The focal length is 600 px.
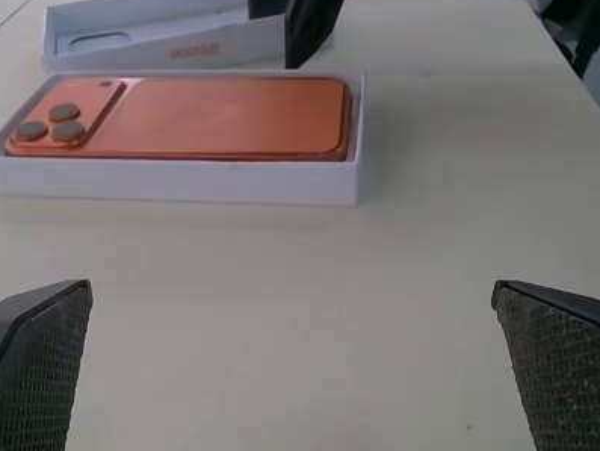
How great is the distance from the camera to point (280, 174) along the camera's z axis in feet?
0.822

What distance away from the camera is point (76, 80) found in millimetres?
308

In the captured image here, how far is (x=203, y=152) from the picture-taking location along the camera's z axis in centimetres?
25.2

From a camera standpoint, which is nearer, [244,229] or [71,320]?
[71,320]

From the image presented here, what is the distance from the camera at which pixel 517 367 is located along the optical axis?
0.335 ft

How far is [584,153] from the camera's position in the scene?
0.291 metres

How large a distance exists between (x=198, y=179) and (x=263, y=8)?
0.150m

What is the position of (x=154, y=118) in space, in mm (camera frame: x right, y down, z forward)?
(-67, -50, 274)

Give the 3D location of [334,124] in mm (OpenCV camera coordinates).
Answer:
(14, -43, 261)

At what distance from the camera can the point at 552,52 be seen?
377 millimetres

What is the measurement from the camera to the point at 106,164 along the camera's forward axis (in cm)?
25.8

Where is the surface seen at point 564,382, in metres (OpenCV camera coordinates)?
(0.037, 0.022, 0.086)

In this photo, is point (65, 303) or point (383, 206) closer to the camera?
point (65, 303)

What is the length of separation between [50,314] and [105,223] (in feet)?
0.633

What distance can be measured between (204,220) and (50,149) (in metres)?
0.078

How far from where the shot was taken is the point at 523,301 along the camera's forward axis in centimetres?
9.7

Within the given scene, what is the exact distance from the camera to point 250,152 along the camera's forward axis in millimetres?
250

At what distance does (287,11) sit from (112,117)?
0.357ft

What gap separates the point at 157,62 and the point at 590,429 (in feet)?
1.077
